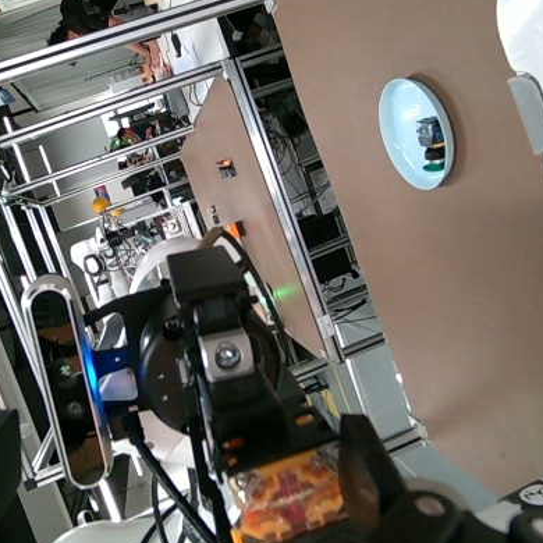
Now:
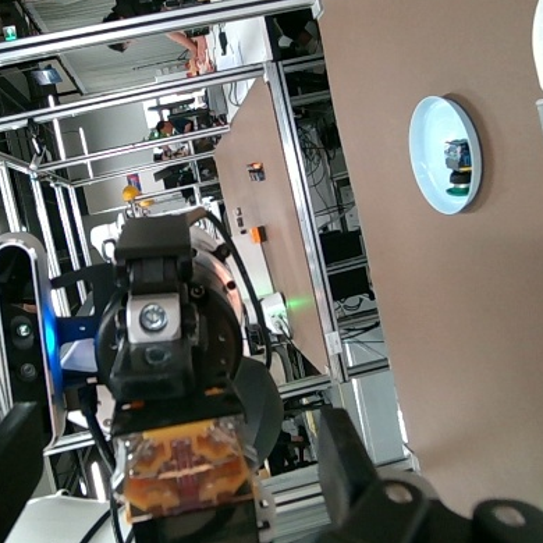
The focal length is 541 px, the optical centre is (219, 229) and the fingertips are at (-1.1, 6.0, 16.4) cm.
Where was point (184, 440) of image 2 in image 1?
[290, 470]
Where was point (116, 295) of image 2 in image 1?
[152, 327]
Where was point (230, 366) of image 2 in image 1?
[272, 379]
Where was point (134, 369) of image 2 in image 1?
[219, 407]
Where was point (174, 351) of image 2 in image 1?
[251, 384]
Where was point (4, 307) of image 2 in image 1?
[44, 350]
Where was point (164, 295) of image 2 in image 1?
[232, 332]
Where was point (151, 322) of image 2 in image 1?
[225, 360]
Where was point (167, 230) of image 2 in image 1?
[221, 268]
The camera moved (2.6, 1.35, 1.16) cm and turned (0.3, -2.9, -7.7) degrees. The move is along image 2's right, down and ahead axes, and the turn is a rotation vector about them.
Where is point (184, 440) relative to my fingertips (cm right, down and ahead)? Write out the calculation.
Same point in image 1: (290, 470)
Lens distortion: small
With the camera's turn undone = (290, 470) rotated by (-0.3, 2.9, 7.7) degrees = (285, 484)
Parallax in x = 285 - 184 = 101 px
Pixels from centre = 285 - 219 = 66 px
Depth = (focal length * move right - pixels from centre * move ahead) / parallax = (541 * 2.6 - 66 * 1.16) / 101 = (1406.6 - 76.56) / 101 = 1330.04 / 101 = 13.2 cm
Right of the camera = (x - centre x) * depth / focal length = (184 - 219) * 13.2 / 541 = -0.9 cm
Down from the camera = (y - centre y) * depth / focal length = (440 - 229) * 13.2 / 541 = 5.1 cm
Offset = (right, down, depth) - fingertips = (-0.9, 5.1, 13.2) - (-1.1, 6.0, 16.4) = (0.2, -0.9, -3.2) cm
Is that point where the fingertips would close? maybe
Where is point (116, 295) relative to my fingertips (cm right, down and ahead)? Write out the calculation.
Same point in image 1: (152, 327)
Lens distortion: small
With the camera's turn undone = (152, 327) rotated by (-0.3, 2.9, 7.7) degrees = (167, 321)
Parallax in x = 167 - 116 = 51 px
Pixels from centre = 167 - 219 = -52 px
Depth = (focal length * move right - pixels from centre * move ahead) / parallax = (541 * 2.6 - (-52) * 1.16) / 51 = (1406.6 - (-60.32)) / 51 = 1466.92 / 51 = 28.8 cm
Right of the camera = (x - centre x) * depth / focal length = (116 - 219) * 28.8 / 541 = -5.5 cm
Down from the camera = (y - centre y) * depth / focal length = (295 - 229) * 28.8 / 541 = 3.5 cm
Offset = (right, down, depth) - fingertips = (-5.5, 3.5, 28.8) - (-1.1, 6.0, 16.4) = (-4.4, -2.5, 12.4) cm
Is that point where the fingertips would close? no
